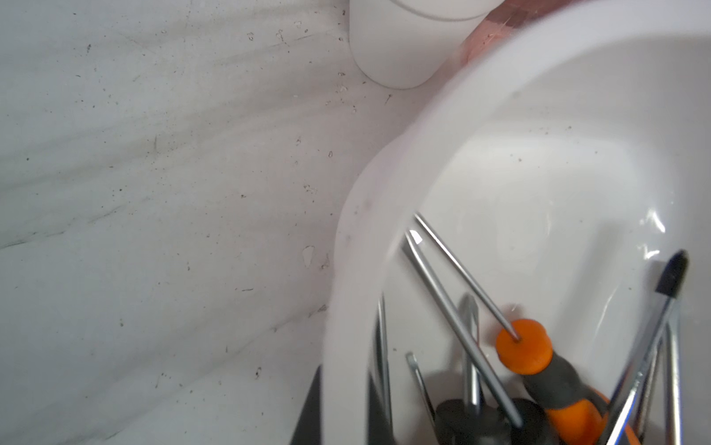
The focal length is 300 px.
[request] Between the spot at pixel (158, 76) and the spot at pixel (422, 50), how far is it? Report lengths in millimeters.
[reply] 164
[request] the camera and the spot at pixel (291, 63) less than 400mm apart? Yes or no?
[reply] yes
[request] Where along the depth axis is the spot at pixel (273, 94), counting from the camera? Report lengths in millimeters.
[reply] 193
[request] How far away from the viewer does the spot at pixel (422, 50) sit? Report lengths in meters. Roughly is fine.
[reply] 0.17
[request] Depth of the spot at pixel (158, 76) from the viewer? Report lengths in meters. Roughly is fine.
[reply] 0.18
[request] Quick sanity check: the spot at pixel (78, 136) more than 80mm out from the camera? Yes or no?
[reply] yes
